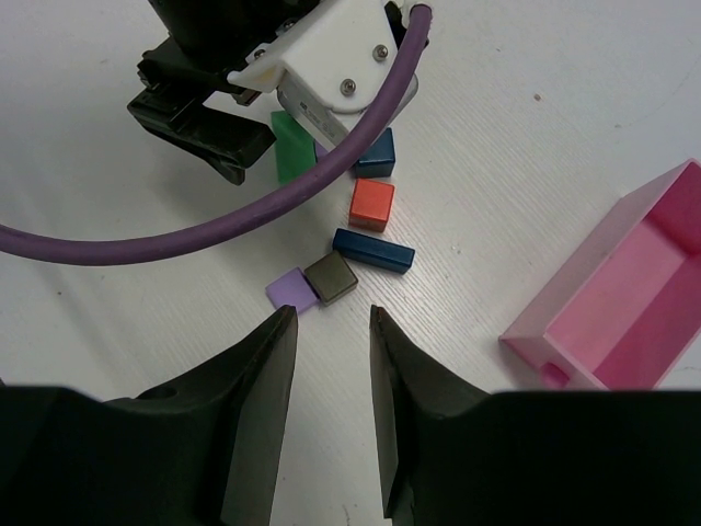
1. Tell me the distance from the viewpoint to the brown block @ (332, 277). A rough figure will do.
Approximately 307 mm
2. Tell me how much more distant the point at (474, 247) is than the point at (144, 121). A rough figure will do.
Approximately 114 mm
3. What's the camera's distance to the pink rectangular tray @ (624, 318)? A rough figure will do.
Approximately 338 mm
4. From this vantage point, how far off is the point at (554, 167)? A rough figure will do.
Approximately 360 mm
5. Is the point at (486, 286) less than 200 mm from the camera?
No
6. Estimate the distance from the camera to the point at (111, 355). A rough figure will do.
Approximately 321 mm
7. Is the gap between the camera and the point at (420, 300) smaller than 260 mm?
No
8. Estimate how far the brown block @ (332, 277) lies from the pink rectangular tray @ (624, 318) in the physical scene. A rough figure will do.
Approximately 236 mm
